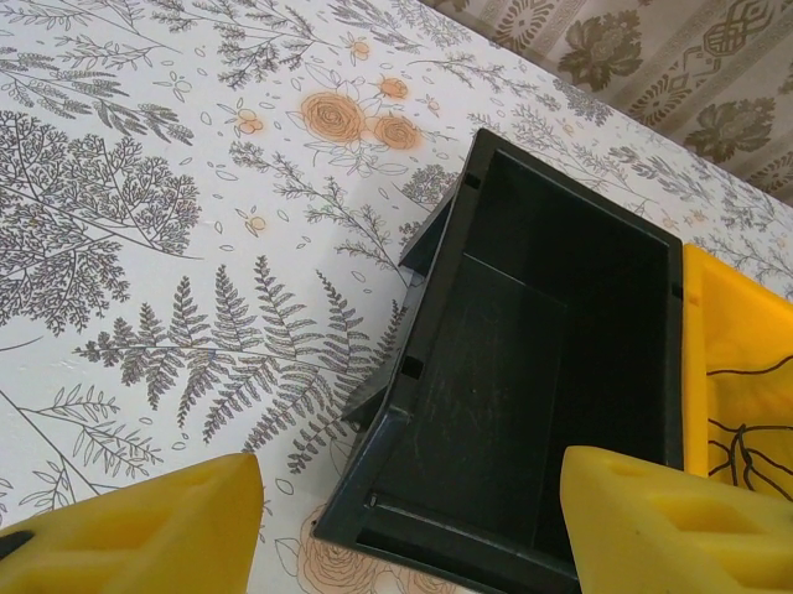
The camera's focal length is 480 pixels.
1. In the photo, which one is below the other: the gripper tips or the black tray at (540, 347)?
the gripper tips
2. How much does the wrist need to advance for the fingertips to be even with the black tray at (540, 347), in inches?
around 6.6 in
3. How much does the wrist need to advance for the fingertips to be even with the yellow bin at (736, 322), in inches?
around 6.5 in
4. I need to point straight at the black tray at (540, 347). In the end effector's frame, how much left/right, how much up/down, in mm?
right: 78 mm / down: 75 mm
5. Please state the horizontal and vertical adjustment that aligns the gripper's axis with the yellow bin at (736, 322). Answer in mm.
right: 184 mm / down: 56 mm
